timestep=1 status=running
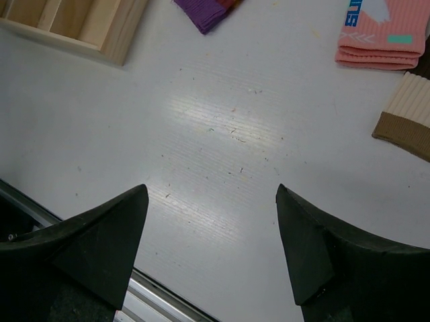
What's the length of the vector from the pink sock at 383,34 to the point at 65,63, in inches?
My estimate is 18.7in.
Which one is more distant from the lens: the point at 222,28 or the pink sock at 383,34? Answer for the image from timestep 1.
Probably the point at 222,28.
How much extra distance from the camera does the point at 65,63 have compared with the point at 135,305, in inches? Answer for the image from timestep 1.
The point at 65,63 sits 3.9in further back.
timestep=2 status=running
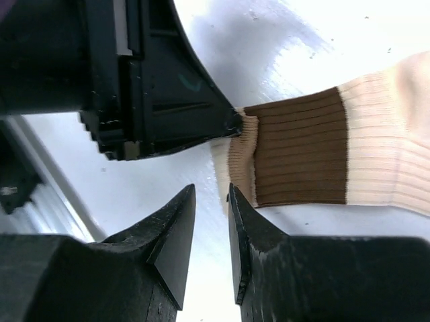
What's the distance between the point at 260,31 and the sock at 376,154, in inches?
They're about 4.7in apart.
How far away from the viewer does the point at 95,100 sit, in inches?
Estimated at 4.3in.
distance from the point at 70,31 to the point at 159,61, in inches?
That's roughly 1.7in.
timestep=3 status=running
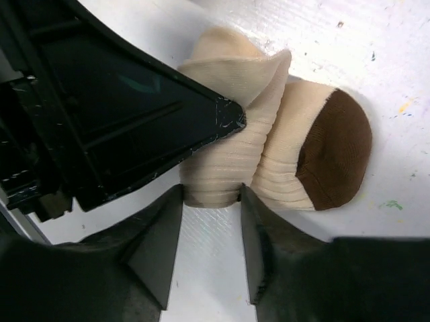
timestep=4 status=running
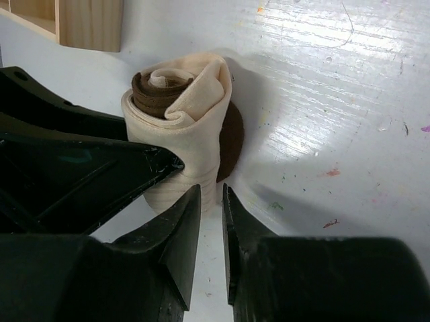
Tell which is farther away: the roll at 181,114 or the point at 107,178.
Farther: the point at 107,178
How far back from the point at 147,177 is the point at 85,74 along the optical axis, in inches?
5.0in.
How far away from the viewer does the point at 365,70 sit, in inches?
4.4in.
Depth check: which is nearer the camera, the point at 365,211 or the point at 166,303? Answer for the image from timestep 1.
The point at 365,211 is the nearer one.
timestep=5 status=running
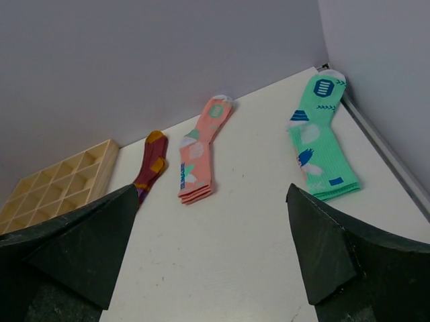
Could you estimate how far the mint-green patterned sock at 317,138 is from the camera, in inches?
Around 21.9in.
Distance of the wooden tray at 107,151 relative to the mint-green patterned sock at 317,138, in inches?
Around 26.3in.
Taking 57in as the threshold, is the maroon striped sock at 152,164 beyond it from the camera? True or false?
false
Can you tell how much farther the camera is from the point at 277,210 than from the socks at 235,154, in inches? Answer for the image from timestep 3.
It's 0.9in farther away.
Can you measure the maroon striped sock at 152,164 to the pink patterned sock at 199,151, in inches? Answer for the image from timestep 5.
Straight line: 6.2in.
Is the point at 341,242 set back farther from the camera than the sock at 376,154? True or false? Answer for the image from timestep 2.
false
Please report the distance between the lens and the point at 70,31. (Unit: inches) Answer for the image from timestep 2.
Estimated at 4.1in.
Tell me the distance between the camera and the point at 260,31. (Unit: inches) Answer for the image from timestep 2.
About 7.8in from the camera.
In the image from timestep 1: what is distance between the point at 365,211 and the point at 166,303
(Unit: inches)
It comes to 10.5in.
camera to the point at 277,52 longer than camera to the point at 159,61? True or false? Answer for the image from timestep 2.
true
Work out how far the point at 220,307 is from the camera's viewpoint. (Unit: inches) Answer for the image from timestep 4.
The depth is 8.1in.
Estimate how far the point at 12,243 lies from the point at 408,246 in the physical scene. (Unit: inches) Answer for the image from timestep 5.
They're about 4.1in apart.
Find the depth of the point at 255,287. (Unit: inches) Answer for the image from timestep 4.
1.3in.
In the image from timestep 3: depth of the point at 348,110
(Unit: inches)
Roughly 5.4in from the viewpoint.
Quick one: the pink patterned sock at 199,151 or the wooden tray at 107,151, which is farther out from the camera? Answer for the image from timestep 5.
My answer is the wooden tray.
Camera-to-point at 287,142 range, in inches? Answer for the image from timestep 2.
Looks like 7.4in.
